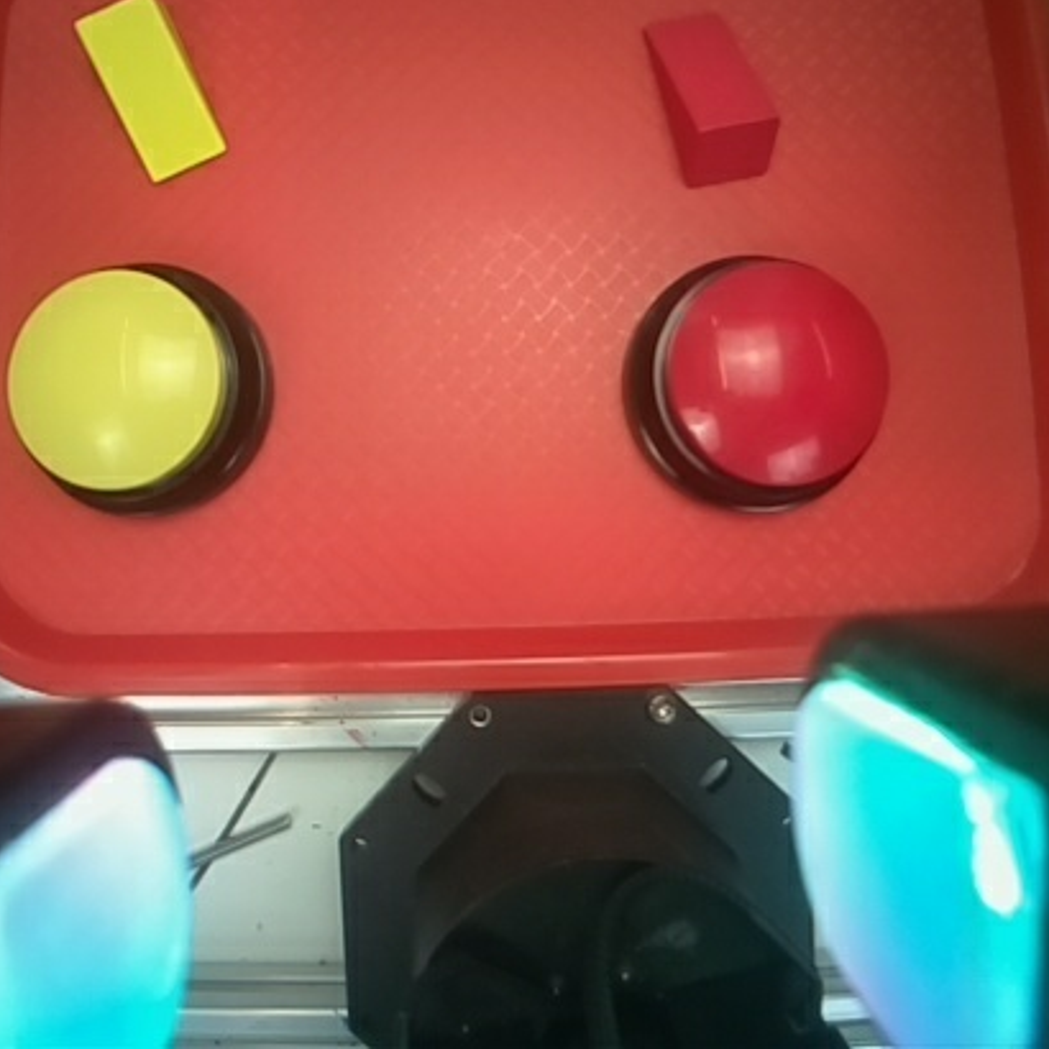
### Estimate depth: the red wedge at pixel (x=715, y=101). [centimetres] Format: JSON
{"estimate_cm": 28.8}

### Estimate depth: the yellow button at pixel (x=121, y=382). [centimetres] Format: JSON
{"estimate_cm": 26.4}

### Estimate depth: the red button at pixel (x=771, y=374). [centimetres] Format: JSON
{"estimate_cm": 26.8}

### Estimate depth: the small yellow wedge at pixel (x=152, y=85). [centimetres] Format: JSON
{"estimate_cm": 29.1}

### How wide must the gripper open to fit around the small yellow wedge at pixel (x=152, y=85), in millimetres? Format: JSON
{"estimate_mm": 31}

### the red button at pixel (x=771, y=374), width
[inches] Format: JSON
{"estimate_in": 3.0}

